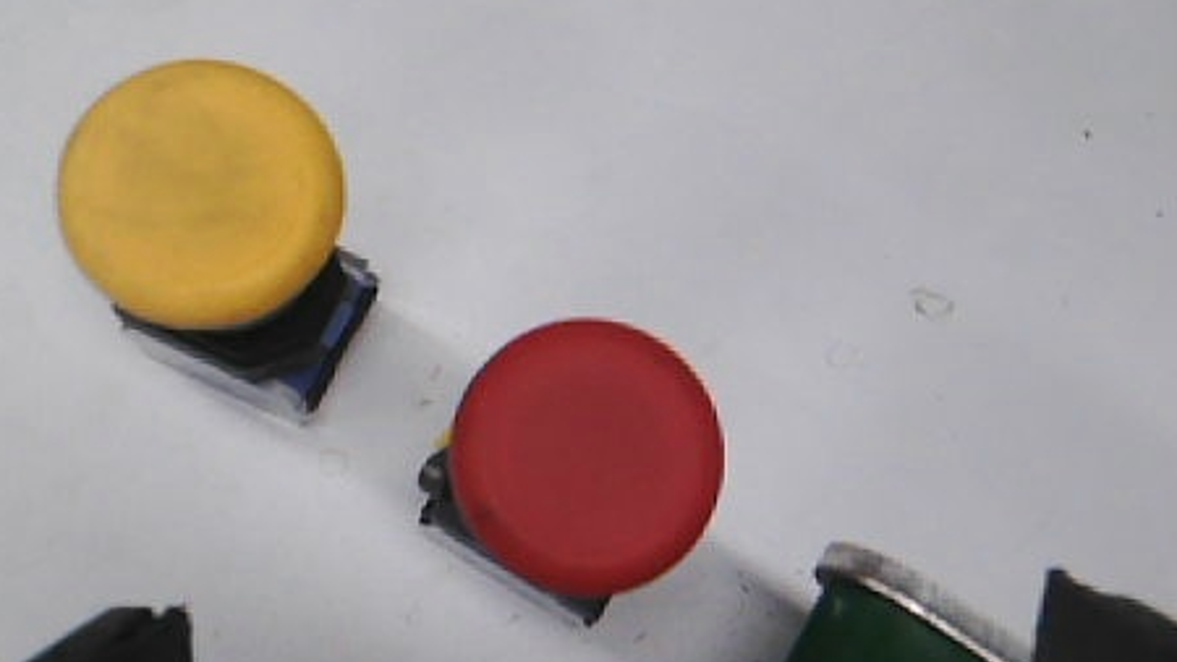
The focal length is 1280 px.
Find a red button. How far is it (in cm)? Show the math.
Location: (587, 446)
Opposite edges: (490, 359), (684, 554)
Apparent size = √((684 - 490)² + (554 - 359)²) = 275 px
Real size ≈ 3.8 cm
Depth = focal length · real size / apparent size = 1280 · 3.8 / 275 = 17.7 cm
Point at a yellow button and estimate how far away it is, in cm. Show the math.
Location: (202, 174)
Opposite edges: (103, 95), (299, 291)
Apparent size = √((299 - 103)² + (291 - 95)²) = 277 px
Real size ≈ 3.9 cm
Depth = focal length · real size / apparent size = 1280 · 3.9 / 277 = 18.0 cm
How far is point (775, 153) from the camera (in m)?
0.275
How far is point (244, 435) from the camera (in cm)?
24.4
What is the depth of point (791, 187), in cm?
27.4
